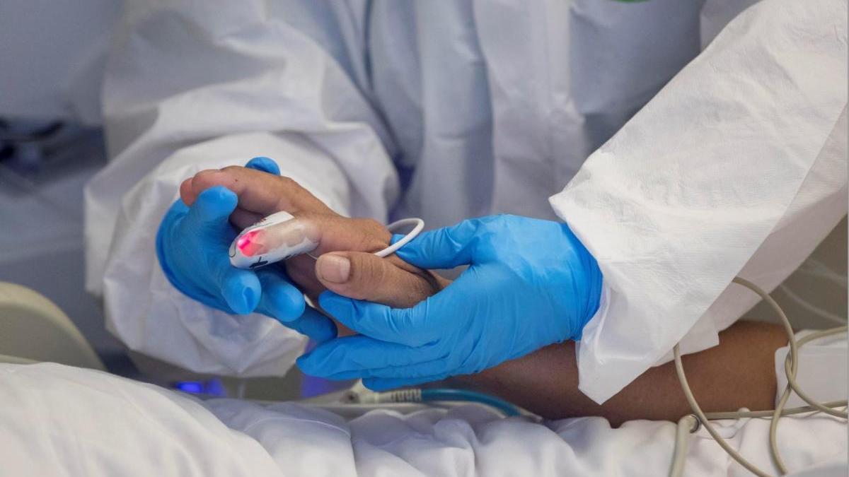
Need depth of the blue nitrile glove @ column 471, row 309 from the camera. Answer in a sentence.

The blue nitrile glove @ column 471, row 309 lies at roughly 708 millimetres from the camera.

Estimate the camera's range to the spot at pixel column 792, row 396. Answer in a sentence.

The depth of the spot at pixel column 792, row 396 is 758 millimetres.

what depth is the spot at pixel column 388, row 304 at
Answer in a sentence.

Measured from the camera, the spot at pixel column 388, row 304 is 723 millimetres away.

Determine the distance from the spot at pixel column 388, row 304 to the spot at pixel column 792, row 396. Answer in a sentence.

The distance separating the spot at pixel column 388, row 304 and the spot at pixel column 792, row 396 is roughly 262 millimetres.

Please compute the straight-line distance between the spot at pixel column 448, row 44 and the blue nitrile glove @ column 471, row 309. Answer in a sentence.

The real-world distance between the spot at pixel column 448, row 44 and the blue nitrile glove @ column 471, row 309 is approximately 253 millimetres.

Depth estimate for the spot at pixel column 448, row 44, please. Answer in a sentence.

The camera sees the spot at pixel column 448, row 44 at a depth of 881 millimetres.

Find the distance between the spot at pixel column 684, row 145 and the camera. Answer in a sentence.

The camera sees the spot at pixel column 684, row 145 at a depth of 739 millimetres.

